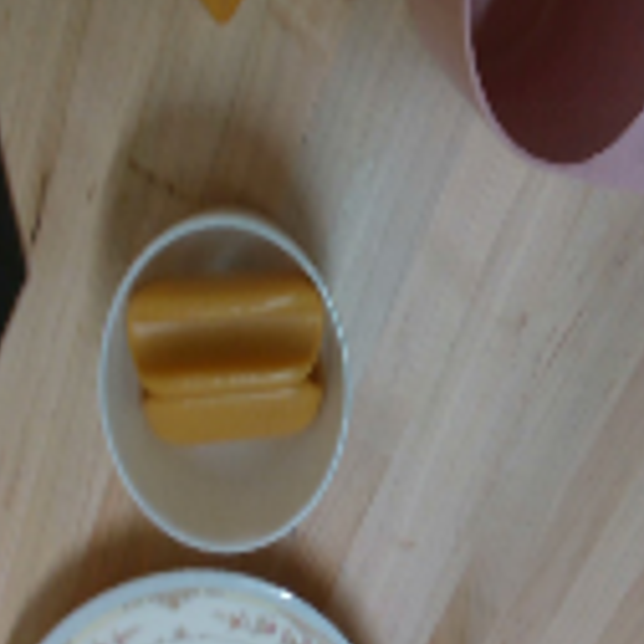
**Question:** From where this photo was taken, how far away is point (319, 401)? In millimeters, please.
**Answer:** 280 mm

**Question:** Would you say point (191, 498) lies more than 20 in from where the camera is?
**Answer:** no

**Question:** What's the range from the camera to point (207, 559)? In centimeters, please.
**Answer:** 31.7 cm

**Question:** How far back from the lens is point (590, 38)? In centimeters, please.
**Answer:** 24.1 cm

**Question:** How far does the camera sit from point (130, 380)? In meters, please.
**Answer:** 0.274 m

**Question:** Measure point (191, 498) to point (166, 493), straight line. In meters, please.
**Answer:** 0.012 m

